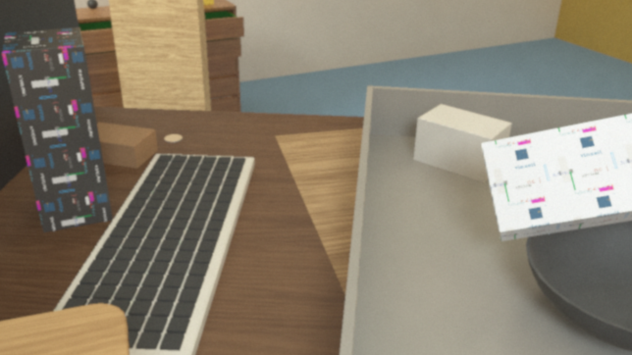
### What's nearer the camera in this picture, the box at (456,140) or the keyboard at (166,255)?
the keyboard

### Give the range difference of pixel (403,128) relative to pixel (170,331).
37.5 cm

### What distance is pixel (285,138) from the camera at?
87.3 cm

